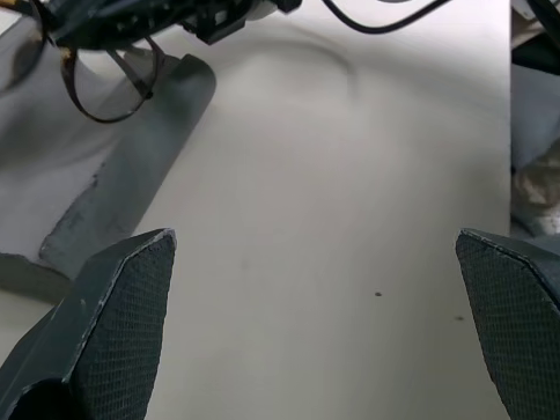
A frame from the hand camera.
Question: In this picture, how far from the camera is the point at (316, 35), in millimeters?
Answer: About 336 millimeters.

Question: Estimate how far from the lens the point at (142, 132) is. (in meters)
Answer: About 0.213 meters.

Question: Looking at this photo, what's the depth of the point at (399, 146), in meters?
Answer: About 0.267 meters.

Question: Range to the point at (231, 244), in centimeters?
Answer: About 21.3 centimeters.

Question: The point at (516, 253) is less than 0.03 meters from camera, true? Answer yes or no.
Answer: No.

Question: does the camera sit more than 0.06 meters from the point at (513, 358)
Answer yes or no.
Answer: Yes.

